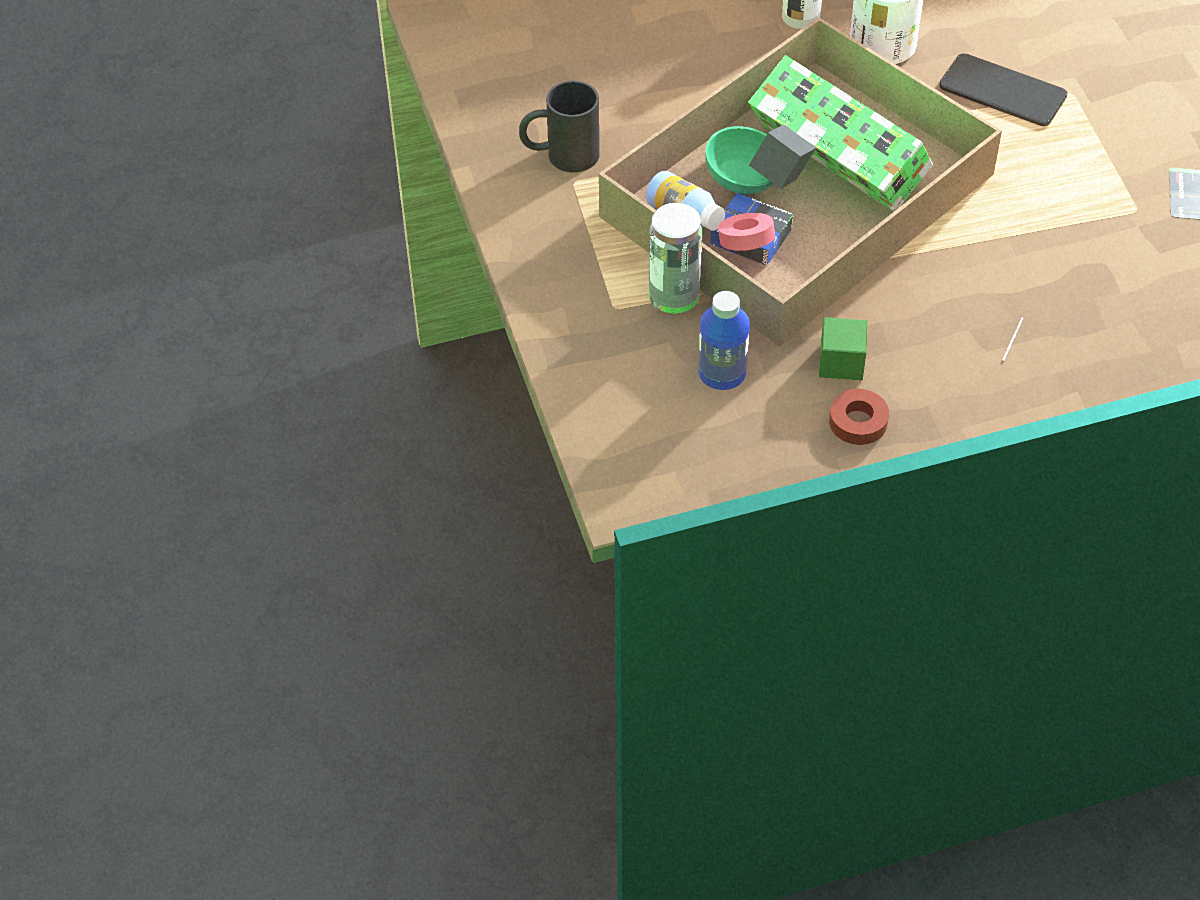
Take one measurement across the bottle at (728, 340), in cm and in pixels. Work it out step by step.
Real size ≈ 5.4 cm
Edges: (700, 339), (748, 341)
Apparent size = √((748 - 700)² + (341 - 339)²) = 48 px
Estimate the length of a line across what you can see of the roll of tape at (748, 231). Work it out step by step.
Real size ≈ 6.5 cm
Edges: (719, 235), (773, 228)
Apparent size = √((773 - 719)² + (235 - 228)²) = 54 px
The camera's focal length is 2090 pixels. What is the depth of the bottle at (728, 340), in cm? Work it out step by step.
Distance from the camera = focal length × real size / apparent size = 2090 × 5.4 / 48 = 235.1 cm
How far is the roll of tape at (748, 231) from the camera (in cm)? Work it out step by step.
Distance from the camera = focal length × real size / apparent size = 2090 × 6.5 / 54 = 251.6 cm
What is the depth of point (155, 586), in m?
3.12
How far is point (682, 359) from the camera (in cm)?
244.1
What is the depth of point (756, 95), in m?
2.61
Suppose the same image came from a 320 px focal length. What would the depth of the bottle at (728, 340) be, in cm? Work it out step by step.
Distance from the camera = focal length × real size / apparent size = 320 × 5.4 / 48 = 36.0 cm
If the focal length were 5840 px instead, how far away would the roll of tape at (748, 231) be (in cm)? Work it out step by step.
Distance from the camera = focal length × real size / apparent size = 5840 × 6.5 / 54 = 703.0 cm
